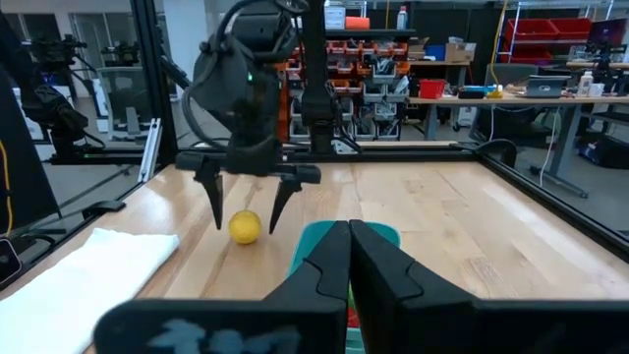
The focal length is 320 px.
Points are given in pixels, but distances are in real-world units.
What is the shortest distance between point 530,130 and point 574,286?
2867mm

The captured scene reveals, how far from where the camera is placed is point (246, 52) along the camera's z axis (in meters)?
0.341

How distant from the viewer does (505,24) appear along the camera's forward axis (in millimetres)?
3518

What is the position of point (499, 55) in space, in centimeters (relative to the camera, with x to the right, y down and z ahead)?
(207.2, -137.4, 357.2)

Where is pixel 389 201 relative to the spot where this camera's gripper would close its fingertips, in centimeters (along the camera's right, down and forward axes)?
(11.5, 2.2, 43.7)

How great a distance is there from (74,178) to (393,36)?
292.5 centimetres

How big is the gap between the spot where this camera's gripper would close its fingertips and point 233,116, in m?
0.259

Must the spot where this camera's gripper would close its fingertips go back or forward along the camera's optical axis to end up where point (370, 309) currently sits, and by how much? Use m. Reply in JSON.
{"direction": "back", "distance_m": 0.032}

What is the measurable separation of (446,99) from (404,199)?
1.986 meters

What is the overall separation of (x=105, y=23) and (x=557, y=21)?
16.827 ft

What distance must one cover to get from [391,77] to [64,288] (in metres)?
2.122

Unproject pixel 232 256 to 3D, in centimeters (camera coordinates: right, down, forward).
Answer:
(-10.5, 9.9, 40.2)

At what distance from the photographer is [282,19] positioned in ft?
1.270

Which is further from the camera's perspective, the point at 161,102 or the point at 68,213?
the point at 68,213

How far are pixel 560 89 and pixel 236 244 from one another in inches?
106.75

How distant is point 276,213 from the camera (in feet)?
1.397

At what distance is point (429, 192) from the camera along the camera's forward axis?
0.578m

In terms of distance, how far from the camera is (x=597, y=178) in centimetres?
282.5

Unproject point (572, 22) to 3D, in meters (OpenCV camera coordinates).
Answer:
(2.783, -1.685, 3.436)

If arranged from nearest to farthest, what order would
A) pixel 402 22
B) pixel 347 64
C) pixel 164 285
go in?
pixel 164 285, pixel 347 64, pixel 402 22

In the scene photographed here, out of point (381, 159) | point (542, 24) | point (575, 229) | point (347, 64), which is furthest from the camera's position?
point (542, 24)

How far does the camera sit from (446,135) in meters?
3.380

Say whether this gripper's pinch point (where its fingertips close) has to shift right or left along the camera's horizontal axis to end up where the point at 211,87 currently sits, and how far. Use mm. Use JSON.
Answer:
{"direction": "left", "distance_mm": 116}

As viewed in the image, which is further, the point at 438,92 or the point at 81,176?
the point at 81,176

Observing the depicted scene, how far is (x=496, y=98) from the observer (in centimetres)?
223.8

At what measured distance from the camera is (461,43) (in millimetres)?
3438

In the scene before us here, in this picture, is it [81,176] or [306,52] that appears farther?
[81,176]
